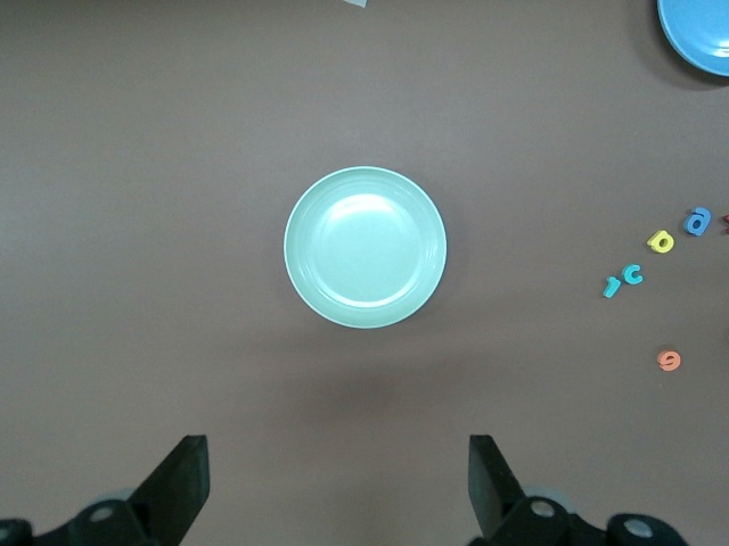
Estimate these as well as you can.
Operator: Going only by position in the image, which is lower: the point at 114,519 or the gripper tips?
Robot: the point at 114,519
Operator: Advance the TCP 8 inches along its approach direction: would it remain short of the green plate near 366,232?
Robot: yep
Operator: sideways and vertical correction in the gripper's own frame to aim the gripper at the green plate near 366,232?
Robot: right 0.3 inches and up 3.3 inches
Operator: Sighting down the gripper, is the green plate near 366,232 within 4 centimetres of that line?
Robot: nope
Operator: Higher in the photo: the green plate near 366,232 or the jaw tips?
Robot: the green plate near 366,232
